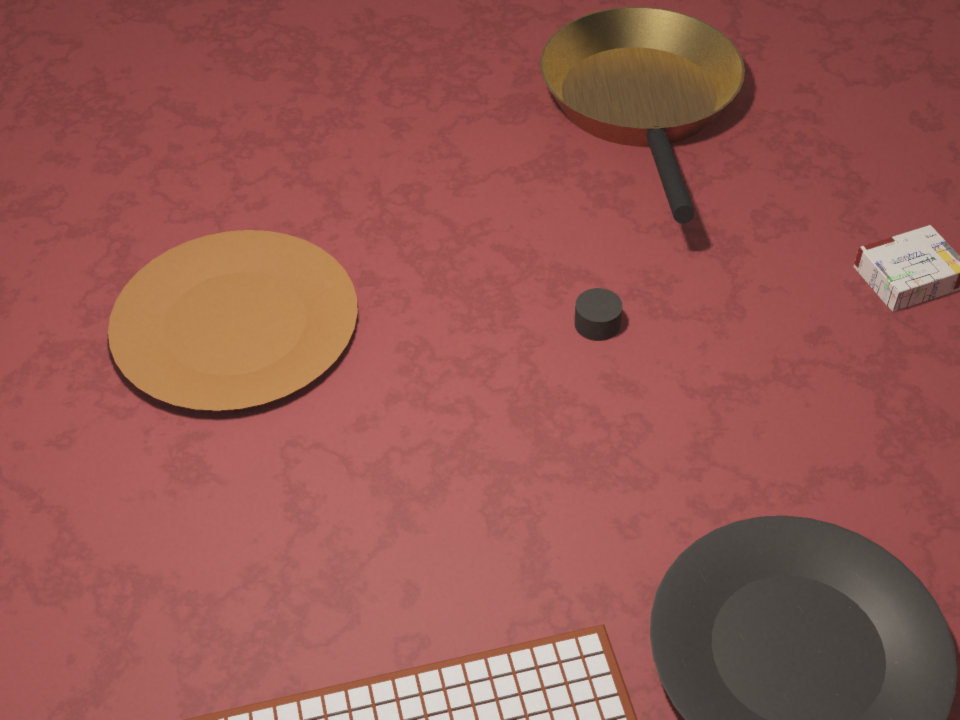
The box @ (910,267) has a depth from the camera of 1.31 m.
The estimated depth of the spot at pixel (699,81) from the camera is 1.56 m.
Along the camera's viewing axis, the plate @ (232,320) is 1.31 m out.
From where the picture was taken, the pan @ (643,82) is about 1.56 m away.
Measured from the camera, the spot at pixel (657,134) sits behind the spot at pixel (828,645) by 0.37 m.
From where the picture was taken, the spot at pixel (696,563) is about 1.10 m away.
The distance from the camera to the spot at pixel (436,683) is 1.02 m.
